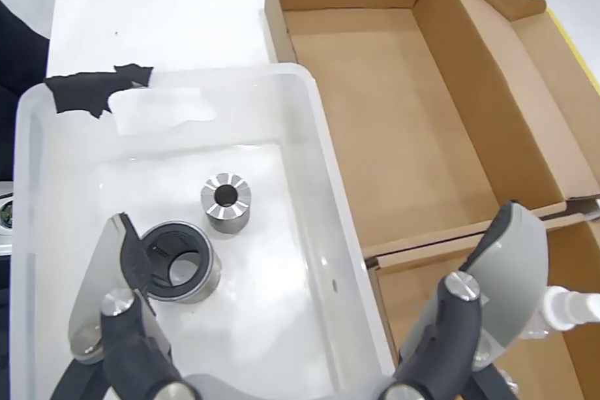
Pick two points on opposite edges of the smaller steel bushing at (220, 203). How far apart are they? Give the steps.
Actual span ≈ 3.6 cm
Endpoints: (201, 203), (250, 203)
Span in pixels = 250 - 201 = 49 px
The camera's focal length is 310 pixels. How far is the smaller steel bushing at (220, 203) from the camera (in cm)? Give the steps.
Distance = focal length * actual span / span in pixels = 310 * 3.6 / 49 = 22.8 cm
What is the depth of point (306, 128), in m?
0.242
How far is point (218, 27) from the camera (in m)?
0.360
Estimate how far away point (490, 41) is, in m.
0.337
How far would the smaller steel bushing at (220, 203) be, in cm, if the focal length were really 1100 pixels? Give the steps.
Distance = focal length * actual span / span in pixels = 1100 * 3.6 / 49 = 80.8 cm
